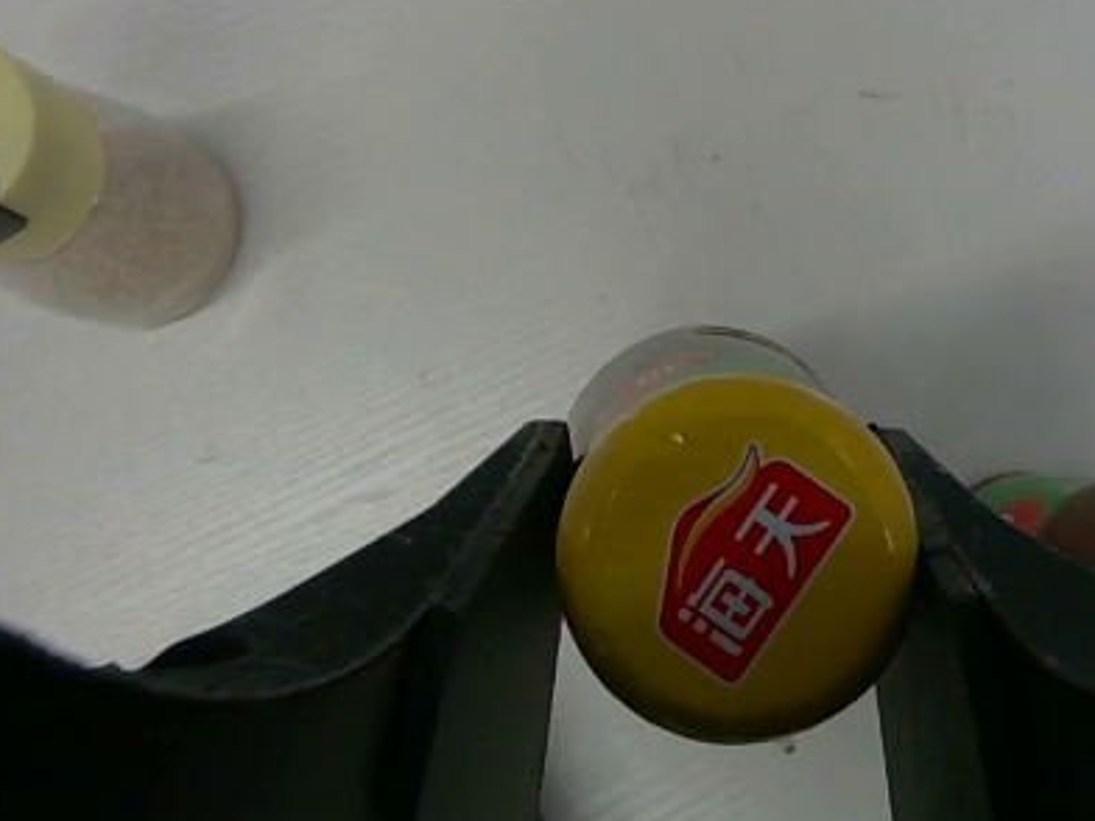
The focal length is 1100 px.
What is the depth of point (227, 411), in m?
0.330
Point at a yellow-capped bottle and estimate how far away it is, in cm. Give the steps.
Pixel: (738, 520)
Opposite edges: (560, 534), (914, 534)
Span in the image = 914 - 560 = 354 px
True span ~ 3.2 cm
Depth = focal length * true span / span in the image = 1100 * 3.2 / 354 = 9.9 cm
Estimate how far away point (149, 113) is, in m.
0.312
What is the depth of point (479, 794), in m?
0.097
